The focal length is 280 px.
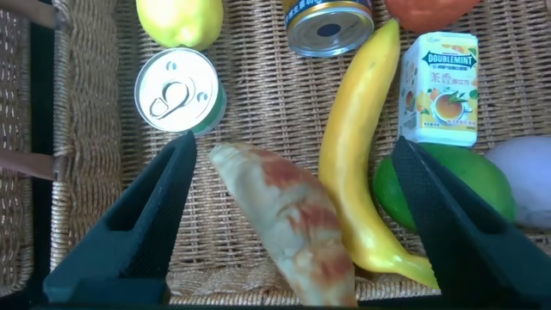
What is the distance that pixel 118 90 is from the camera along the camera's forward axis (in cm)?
24.7

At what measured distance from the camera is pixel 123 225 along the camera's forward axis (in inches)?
3.26

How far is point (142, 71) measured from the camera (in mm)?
213

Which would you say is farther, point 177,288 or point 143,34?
point 143,34

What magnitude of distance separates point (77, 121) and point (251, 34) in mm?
157

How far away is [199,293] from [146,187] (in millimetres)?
115

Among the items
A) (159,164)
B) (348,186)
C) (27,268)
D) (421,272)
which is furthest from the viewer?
(27,268)

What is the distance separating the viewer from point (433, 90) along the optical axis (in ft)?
0.631

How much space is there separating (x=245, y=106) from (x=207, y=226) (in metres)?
0.108

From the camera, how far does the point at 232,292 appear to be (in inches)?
6.89

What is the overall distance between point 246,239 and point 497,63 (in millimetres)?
263

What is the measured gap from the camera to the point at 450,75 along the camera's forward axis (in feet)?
0.634

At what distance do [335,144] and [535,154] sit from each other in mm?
132

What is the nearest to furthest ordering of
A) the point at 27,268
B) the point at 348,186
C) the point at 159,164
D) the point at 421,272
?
1. the point at 159,164
2. the point at 421,272
3. the point at 348,186
4. the point at 27,268

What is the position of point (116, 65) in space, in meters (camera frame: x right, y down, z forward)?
(-0.140, -0.082, 0.247)

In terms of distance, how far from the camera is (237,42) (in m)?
0.252

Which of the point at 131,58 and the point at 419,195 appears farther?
the point at 131,58

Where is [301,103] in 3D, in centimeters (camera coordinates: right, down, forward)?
(2.5, -4.7, 24.4)

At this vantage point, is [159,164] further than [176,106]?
No

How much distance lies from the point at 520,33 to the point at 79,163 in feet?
1.215

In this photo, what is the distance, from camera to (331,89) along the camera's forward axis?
243mm

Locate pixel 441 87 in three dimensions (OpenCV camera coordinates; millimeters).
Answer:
(116, -49, 192)

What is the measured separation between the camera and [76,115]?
0.195 metres
